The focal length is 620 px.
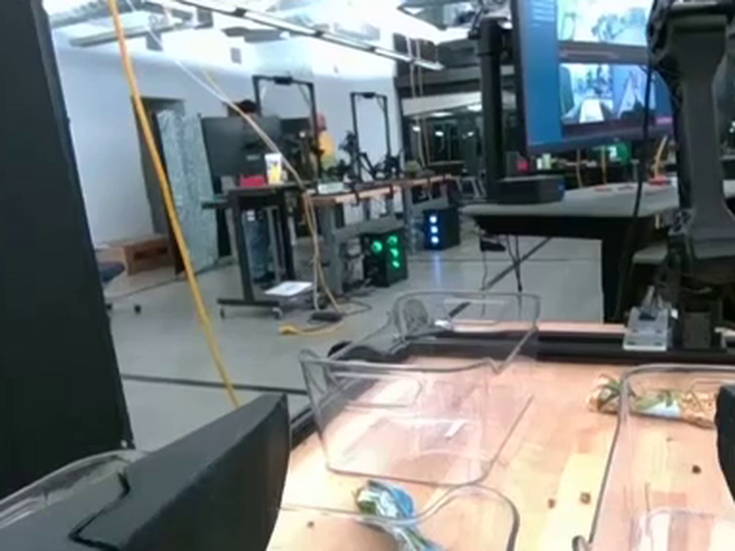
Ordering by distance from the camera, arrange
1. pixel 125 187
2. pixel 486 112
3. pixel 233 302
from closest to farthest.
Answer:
pixel 486 112
pixel 233 302
pixel 125 187

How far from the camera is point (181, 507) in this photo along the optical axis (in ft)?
0.239

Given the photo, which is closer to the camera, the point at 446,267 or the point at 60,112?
the point at 60,112

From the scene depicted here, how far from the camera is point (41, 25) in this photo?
7.432ft

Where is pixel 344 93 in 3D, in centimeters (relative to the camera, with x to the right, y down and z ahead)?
(-17.2, -150.4, 526.2)

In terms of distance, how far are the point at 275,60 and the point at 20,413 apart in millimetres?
3879

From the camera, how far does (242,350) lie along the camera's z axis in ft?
11.521

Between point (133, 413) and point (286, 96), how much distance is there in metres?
2.881

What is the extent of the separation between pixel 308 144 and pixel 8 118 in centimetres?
234.0

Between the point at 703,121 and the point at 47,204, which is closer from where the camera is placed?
the point at 703,121

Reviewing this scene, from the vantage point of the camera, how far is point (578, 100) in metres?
1.249

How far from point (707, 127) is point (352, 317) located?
324.2cm

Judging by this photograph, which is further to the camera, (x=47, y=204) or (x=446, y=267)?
(x=446, y=267)

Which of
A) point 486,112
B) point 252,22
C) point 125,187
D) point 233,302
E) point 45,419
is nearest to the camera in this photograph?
point 486,112

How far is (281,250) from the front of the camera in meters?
4.280

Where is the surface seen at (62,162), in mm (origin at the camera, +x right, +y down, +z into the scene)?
(-1050, -391, 2308)

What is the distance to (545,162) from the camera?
4.302ft

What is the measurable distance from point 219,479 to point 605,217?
1.113m

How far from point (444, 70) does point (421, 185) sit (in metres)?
1.042

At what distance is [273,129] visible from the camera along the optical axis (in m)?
4.361

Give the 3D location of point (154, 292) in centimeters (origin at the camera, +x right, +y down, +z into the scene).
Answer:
(-173.1, 14.8, 535.3)

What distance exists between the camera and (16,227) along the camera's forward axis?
7.048ft

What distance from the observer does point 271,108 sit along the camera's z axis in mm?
4801
